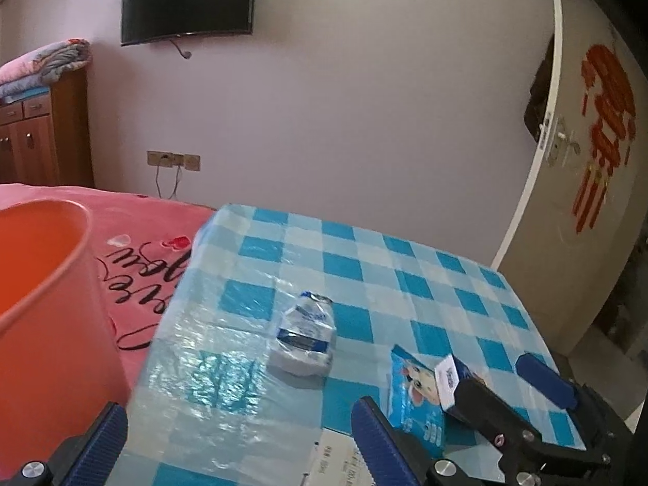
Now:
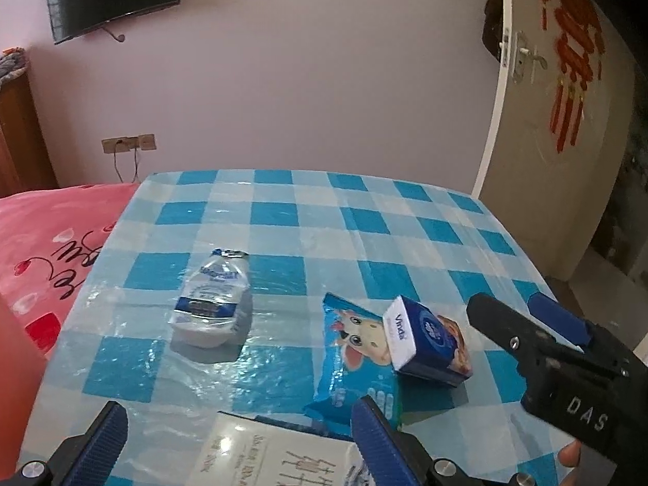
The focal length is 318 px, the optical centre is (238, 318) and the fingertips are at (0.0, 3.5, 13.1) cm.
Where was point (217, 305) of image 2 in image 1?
[313, 341]
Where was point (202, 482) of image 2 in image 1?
[320, 480]
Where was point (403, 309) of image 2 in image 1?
[453, 364]
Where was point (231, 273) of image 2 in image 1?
[320, 315]
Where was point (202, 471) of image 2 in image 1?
[319, 472]
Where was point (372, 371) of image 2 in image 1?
[428, 408]
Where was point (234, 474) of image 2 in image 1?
[342, 476]
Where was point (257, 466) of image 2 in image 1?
[358, 470]
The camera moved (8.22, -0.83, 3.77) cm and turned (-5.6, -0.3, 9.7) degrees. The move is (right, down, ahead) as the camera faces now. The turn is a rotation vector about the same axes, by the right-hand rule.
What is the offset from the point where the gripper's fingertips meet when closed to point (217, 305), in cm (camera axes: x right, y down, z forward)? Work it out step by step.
Same point in image 1: (313, 341)
Lens distortion: small
Corrected for the turn = (313, 341) rotated by (5.6, 0.3, -9.7) degrees = (315, 297)
Parallax in x = 315 - 217 = 98 px
Pixels from centre = 315 - 238 = 77 px
Depth = (focal length · move right - pixels from centre · move ahead) / parallax = (318 · 8.22 - 77 · 3.77) / 98 = (2613.96 - 290.29) / 98 = 2323.67 / 98 = 23.7 cm
Right of the camera = (x - centre x) · depth / focal length = (217 - 238) · 23.7 / 318 = -1.6 cm
Down from the camera = (y - centre y) · depth / focal length = (305 - 318) · 23.7 / 318 = -1.0 cm
Offset = (right, down, depth) - fingertips = (-1.6, -1.0, 23.7) - (0.0, 3.5, 13.1) = (-1.6, -4.5, 10.6) cm
Between the fingers? no
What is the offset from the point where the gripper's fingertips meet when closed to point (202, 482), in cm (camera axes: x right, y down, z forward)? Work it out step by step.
Same point in image 1: (320, 480)
Lens distortion: too large to triangulate
Depth by eye ≈ 14.1 cm
Right of the camera ≈ -1.8 cm
Down from the camera ≈ 8.1 cm
Offset = (right, down, depth) - fingertips = (-1.8, 8.1, 14.1) - (0.0, 3.5, 13.1) = (-1.8, 4.6, 1.0) cm
Between the fingers? no
